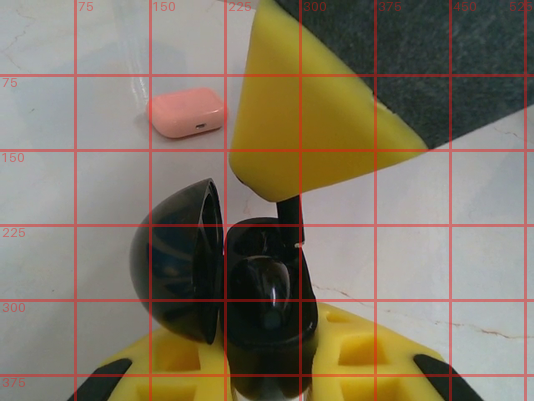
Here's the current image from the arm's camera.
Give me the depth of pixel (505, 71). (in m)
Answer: 0.042 metres, roughly.
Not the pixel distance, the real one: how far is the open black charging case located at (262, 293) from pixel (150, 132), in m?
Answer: The distance is about 0.221 metres.
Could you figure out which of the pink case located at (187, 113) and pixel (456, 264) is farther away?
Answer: the pink case located at (187, 113)
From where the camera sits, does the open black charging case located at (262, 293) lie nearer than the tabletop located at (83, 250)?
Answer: Yes.
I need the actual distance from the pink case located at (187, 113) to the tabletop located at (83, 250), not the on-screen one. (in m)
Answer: 0.123 metres or so.
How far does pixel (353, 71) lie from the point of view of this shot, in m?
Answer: I'd say 0.047 metres.
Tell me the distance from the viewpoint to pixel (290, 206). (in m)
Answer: Estimated at 0.079 metres.
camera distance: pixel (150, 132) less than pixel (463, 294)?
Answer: No.
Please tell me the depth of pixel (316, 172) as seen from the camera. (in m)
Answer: Somewhere near 0.061 metres.
